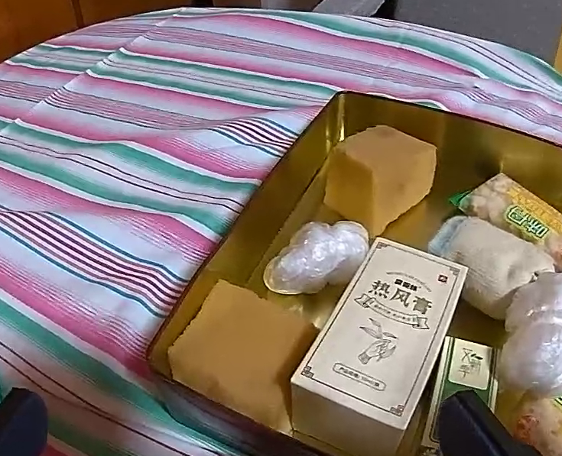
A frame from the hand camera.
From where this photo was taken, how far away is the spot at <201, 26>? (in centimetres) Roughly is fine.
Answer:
59 cm
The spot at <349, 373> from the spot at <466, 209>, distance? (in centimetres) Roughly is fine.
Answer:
19 cm
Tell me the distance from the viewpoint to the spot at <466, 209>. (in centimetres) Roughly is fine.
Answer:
32 cm
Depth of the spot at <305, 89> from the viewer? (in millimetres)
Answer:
465 mm
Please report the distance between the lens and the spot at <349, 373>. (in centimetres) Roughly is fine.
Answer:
18 cm
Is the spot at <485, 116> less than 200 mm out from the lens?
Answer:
no
